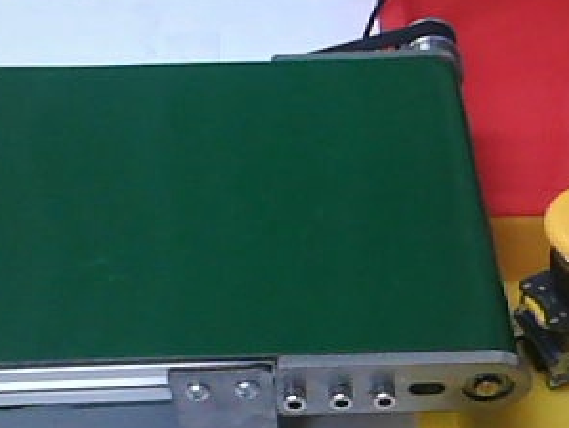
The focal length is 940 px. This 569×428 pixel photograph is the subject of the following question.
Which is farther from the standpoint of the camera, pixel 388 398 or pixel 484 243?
pixel 484 243

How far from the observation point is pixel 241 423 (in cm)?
31.0

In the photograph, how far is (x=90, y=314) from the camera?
0.30 meters

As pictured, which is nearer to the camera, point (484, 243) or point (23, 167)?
point (484, 243)

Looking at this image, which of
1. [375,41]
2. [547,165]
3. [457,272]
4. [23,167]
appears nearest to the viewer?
[457,272]

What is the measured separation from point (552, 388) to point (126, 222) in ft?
0.57

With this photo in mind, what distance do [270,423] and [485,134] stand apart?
0.21m

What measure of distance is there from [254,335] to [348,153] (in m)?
0.09

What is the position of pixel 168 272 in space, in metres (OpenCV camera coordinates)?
(-0.039, 0.020, 0.317)

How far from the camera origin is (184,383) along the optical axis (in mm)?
294

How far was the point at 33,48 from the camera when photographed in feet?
1.72

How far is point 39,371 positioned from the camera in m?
0.29

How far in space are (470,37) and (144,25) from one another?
0.594 feet

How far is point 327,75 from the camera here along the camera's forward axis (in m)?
0.39

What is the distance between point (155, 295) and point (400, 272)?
0.268 ft

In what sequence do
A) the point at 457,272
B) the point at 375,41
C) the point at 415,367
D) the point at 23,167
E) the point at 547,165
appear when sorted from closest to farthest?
the point at 415,367
the point at 457,272
the point at 23,167
the point at 375,41
the point at 547,165

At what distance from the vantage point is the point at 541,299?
0.34m

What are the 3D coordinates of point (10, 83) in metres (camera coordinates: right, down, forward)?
(-0.111, -0.053, 0.386)

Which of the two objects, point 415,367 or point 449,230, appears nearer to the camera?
point 415,367

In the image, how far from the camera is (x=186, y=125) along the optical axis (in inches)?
14.46

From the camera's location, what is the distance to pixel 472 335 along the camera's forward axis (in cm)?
29.4

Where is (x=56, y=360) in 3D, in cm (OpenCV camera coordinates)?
(-7.1, 4.6, 29.4)

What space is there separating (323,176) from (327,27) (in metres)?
0.20
